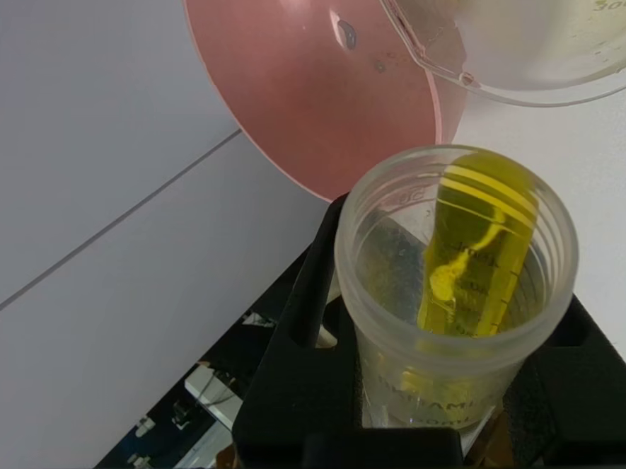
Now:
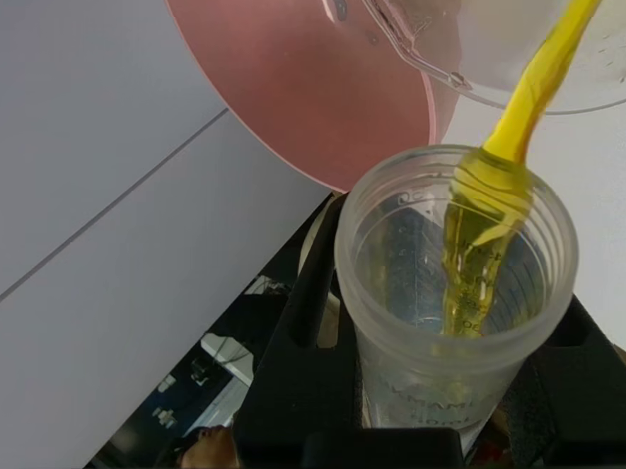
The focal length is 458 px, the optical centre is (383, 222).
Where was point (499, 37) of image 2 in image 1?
[499, 65]
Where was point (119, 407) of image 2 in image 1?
[101, 437]
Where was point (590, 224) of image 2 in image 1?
[585, 247]
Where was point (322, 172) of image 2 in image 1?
[325, 188]
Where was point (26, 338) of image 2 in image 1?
[16, 354]
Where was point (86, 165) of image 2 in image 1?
[94, 179]
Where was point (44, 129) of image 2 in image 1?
[59, 141]
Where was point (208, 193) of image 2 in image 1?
[208, 217]
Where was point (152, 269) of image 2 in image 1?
[147, 291]
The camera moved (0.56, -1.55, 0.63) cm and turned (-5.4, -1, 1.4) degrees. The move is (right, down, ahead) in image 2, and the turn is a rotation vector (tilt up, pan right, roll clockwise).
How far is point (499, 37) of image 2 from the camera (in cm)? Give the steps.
Same point in image 1: (499, 65)
Lens distortion: small
Without the rotation = (499, 65) rotated by (5.4, 1, -1.4) degrees = (508, 11)
Parallax in y = 11 - 37 = -26 px
Pixels from centre = 11 - 222 = -211 px
Depth = (focal length * move down - pixels from centre * move ahead) / parallax = (458 * (-1.55) - (-211) * 0.63) / (-26) = (-709.9 - (-132.93)) / (-26) = -576.97 / (-26) = 22.2 cm
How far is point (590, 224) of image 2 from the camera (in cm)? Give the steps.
Same point in image 1: (585, 247)
Lens distortion: small
Without the rotation = (585, 247) rotated by (5.4, 1, -1.4) degrees = (595, 199)
Parallax in y = 199 - 224 = -25 px
Pixels from centre = 199 - 222 = -23 px
Depth = (focal length * move down - pixels from centre * move ahead) / parallax = (458 * (-1.55) - (-23) * 0.63) / (-25) = (-709.9 - (-14.49)) / (-25) = -695.41 / (-25) = 27.8 cm
